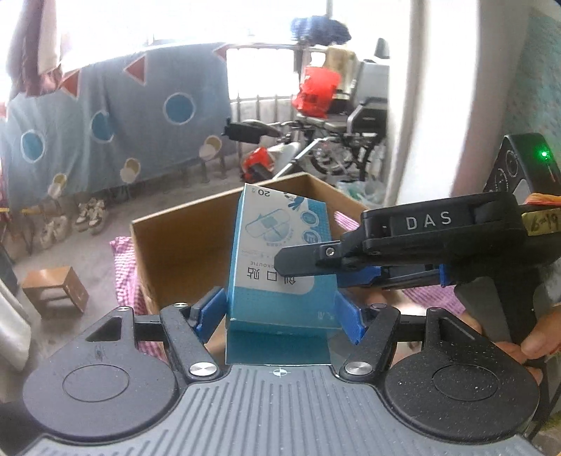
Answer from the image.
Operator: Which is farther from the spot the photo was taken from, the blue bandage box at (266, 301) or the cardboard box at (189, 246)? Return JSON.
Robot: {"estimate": "cardboard box"}
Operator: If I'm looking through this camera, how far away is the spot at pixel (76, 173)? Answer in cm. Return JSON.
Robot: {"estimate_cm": 130.6}
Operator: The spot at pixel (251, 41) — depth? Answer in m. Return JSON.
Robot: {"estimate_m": 1.444}
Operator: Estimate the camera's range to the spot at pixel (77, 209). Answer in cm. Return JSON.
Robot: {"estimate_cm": 142.4}
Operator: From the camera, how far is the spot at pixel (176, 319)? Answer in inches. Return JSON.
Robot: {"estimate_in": 3.6}
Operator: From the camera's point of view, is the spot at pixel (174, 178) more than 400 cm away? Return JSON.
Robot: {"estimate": false}
